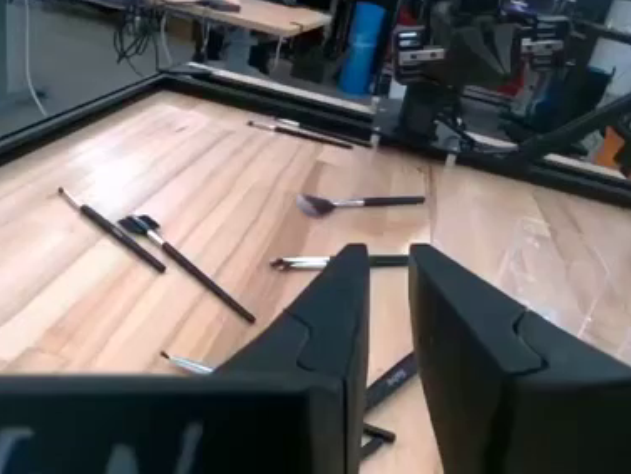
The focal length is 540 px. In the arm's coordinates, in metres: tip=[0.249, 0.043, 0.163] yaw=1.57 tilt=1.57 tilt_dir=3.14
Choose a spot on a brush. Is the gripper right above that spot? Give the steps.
Brush: pixel (315, 206)
Where the gripper would land: below the image
Error right in the image ≈ 0.001 m
Error up in the image ≈ 0.400 m
Image right, in the arm's axes = (cos(yaw), sin(yaw)) = (cos(1.57), sin(1.57)) = (0.001, 1.000)
Image up, in the arm's axes = (-sin(yaw), cos(yaw)) = (-1.000, 0.001)
Move = error right × image right + error up × image up = 0.001 × (0.001, 1.000) + 0.400 × (-1.000, 0.001) = (-0.400, 0.001) m
New position = tip + move = (0.249, 0.043) + (-0.400, 0.001) = (-0.151, 0.044) m
Distance to move = √((-0.400)² + 0.001²) = 0.400 m
Lined up (within 0.02 m)? 0.400 ≥ 0.02, so no
